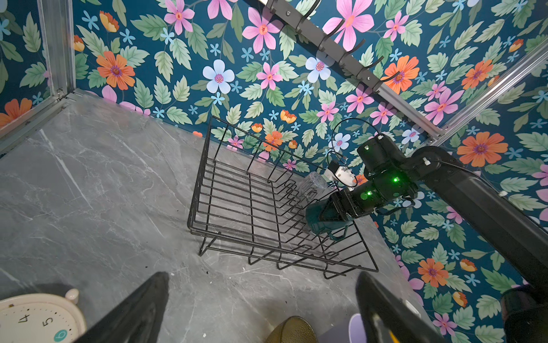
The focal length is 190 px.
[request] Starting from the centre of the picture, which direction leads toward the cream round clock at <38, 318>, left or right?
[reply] left
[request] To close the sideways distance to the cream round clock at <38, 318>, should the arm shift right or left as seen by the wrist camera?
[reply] left
